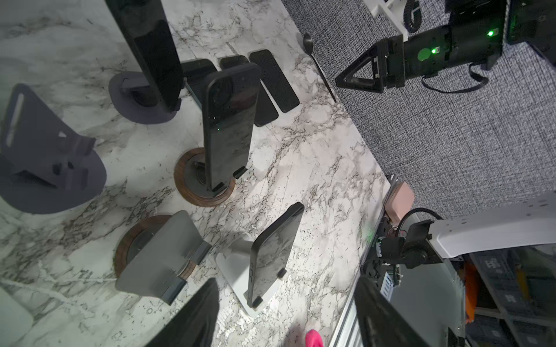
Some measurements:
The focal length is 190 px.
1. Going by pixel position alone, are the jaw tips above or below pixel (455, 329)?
above
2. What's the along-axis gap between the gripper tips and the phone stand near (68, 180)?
0.115 m
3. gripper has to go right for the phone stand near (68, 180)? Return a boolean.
false
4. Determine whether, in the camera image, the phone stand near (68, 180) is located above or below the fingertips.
above
